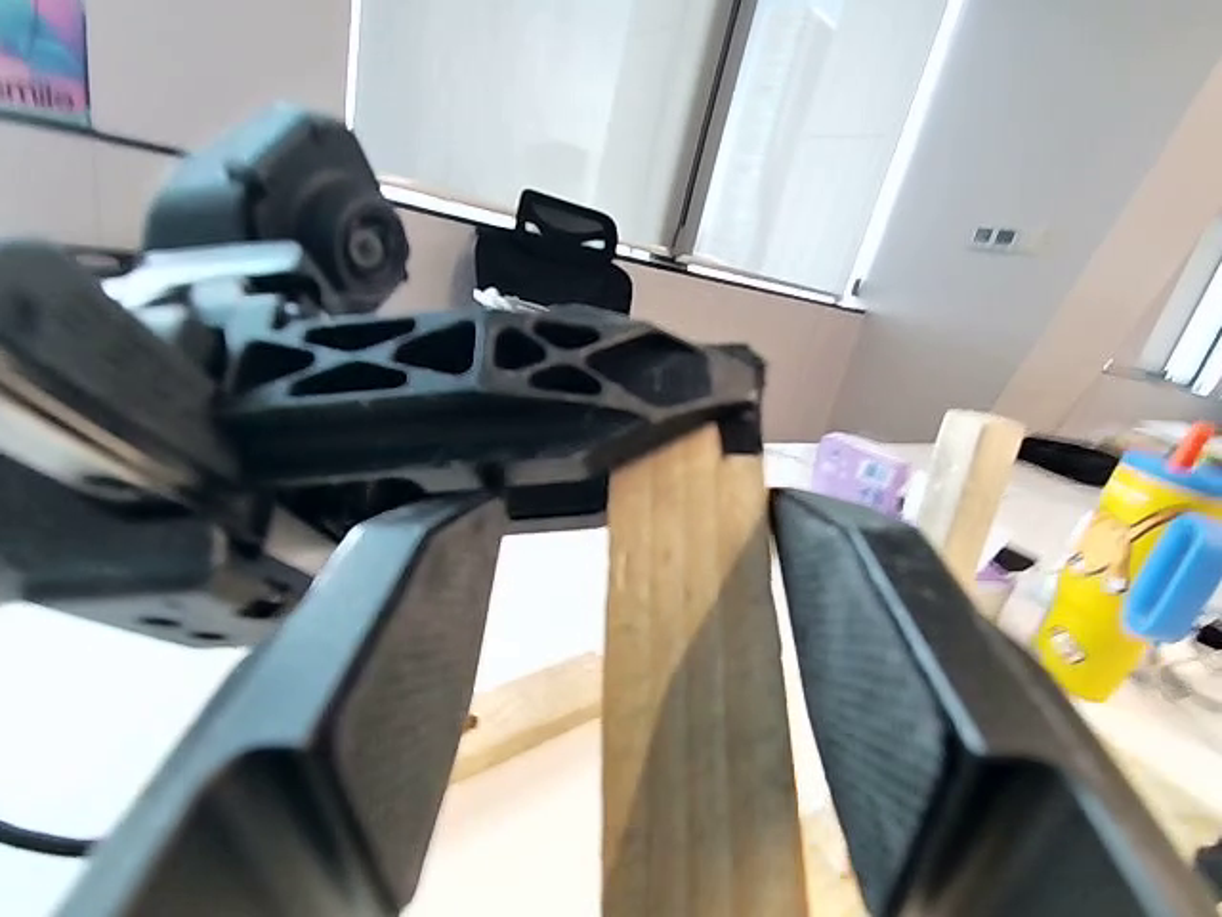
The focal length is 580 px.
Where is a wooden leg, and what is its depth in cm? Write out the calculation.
Pixel: (688, 669)
Edge pixels: (610, 672), (781, 672)
Apparent size = 781 − 610 = 171 px
Physical size ≈ 2.7 cm
Depth = focal length × physical size / apparent size = 580 × 2.7 / 171 = 9.2 cm
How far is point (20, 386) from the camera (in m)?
0.071
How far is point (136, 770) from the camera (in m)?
0.255
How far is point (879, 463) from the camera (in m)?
0.630
